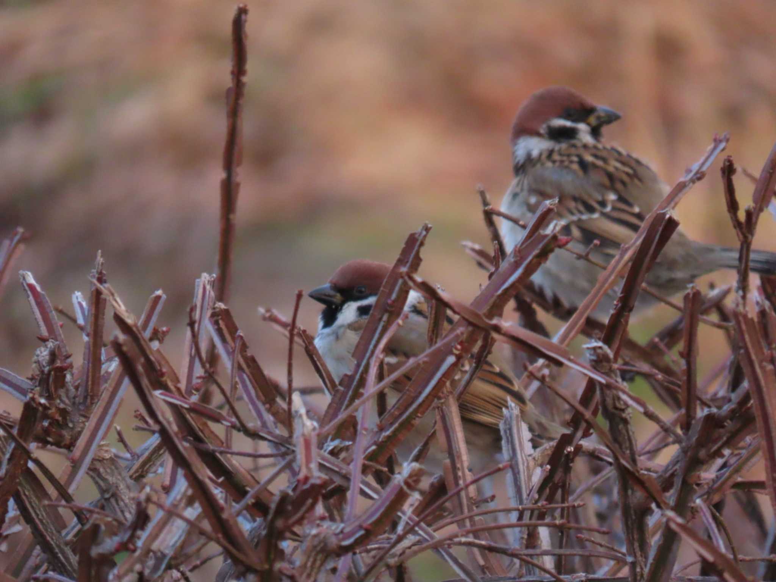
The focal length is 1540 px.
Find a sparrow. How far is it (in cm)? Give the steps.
Position in the image: (405, 345)
Edge pixels: (319, 287), (549, 436)
Size in pixels = sqrt((549 - 319)^2 + (436 - 287)^2) = 274 px
True size: about 9.0 cm
Depth = focal length * true size / size in pixels = 1540 * 9.0 / 274 = 50.6 cm
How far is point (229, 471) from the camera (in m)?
0.339
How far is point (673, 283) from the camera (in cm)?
64.9
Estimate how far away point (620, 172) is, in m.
0.687
